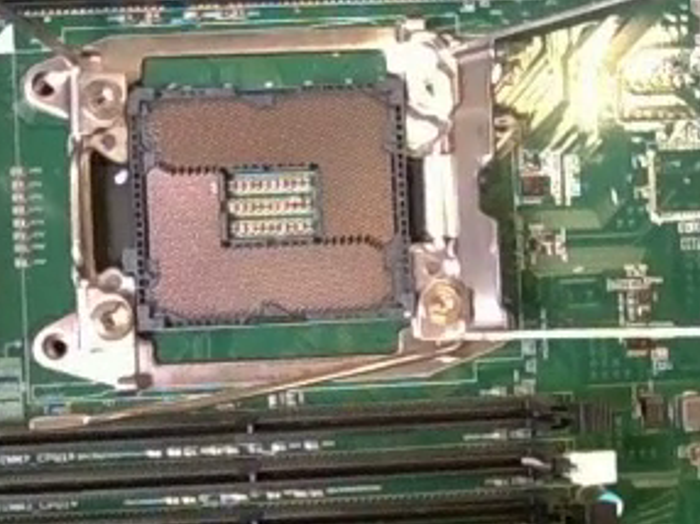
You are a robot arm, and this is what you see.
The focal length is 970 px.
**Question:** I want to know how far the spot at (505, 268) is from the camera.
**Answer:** 20.9 centimetres

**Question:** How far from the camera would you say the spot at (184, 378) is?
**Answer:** 20.5 centimetres

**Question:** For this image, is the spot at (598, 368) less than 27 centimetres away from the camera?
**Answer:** Yes

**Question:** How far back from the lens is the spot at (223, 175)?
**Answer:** 20.8 centimetres

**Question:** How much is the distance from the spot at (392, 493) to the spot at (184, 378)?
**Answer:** 5.1 centimetres

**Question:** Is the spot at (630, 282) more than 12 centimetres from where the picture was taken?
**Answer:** Yes

